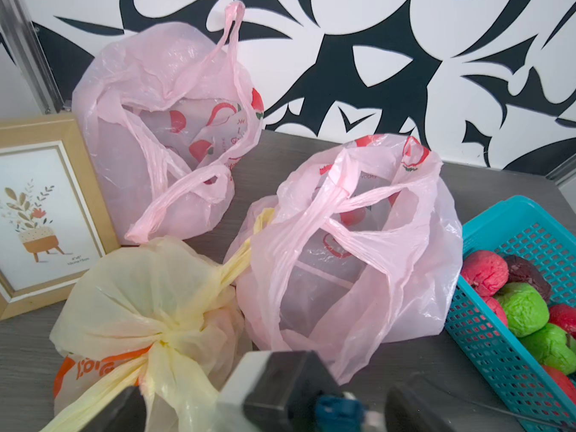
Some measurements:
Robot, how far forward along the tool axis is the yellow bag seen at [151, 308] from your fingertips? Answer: 13.3 cm.
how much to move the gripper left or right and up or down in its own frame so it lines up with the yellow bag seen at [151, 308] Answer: Left: 9.1 cm, then down: 7.0 cm.
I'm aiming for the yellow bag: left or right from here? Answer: Left.
